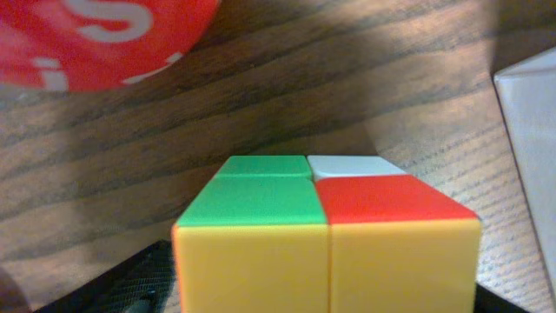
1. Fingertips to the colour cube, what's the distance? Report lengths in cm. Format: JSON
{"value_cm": 5.7}
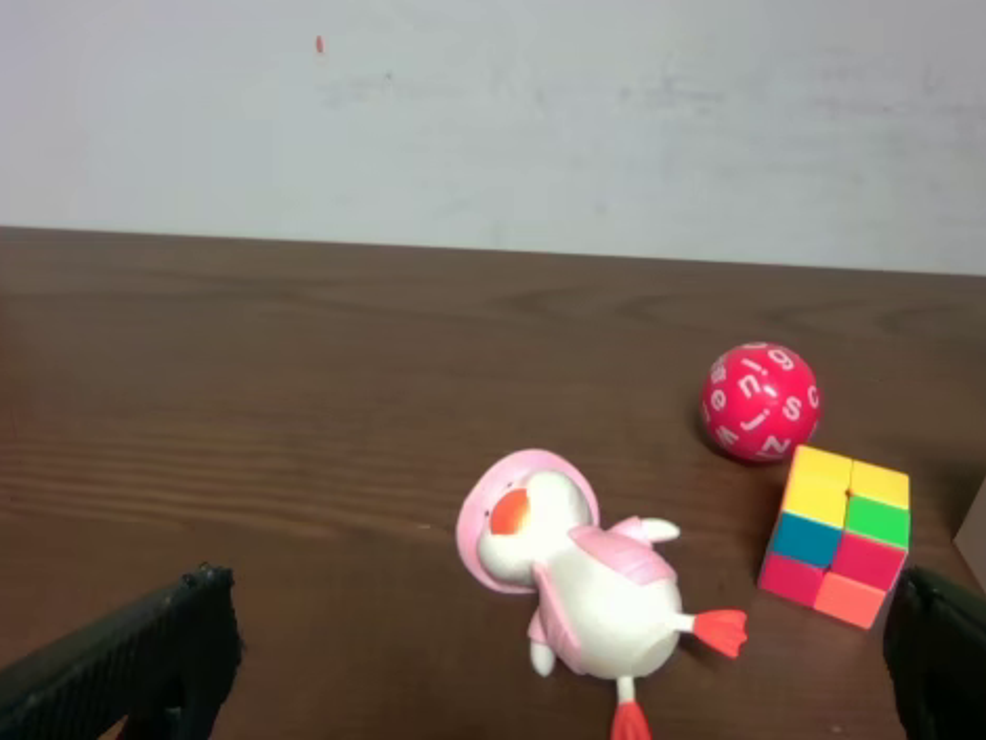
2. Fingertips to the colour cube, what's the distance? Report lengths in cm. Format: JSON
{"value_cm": 21.5}
